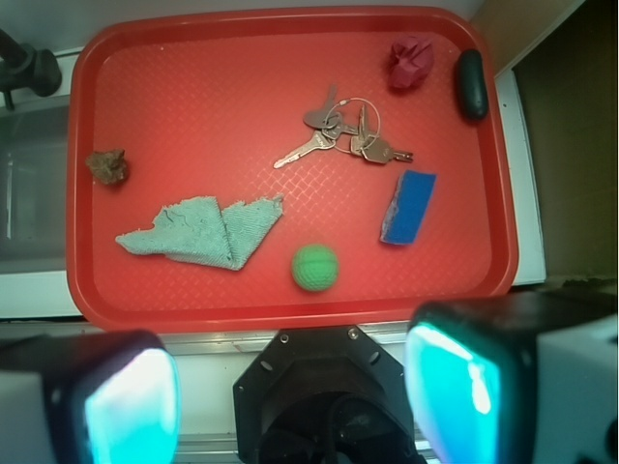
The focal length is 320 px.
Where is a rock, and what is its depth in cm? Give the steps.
Location: (106, 166)
Edge pixels: (89, 169), (126, 166)
Span in the image = √((126 − 89)² + (169 − 166)²) = 37 px
Physical span ≈ 3.2 cm
Distance = focal length × physical span ÷ span in the image = 320 × 3.2 ÷ 37 = 27.7 cm
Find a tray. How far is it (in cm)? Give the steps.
Location: (242, 311)
Edge pixels: (68, 179), (505, 157)
Span in the image = √((505 − 68)² + (179 − 157)²) = 438 px
Physical span ≈ 41.1 cm
Distance = focal length × physical span ÷ span in the image = 320 × 41.1 ÷ 438 = 30.0 cm
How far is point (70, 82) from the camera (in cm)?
31.7
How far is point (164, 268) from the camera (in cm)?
29.1
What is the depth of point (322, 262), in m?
0.258
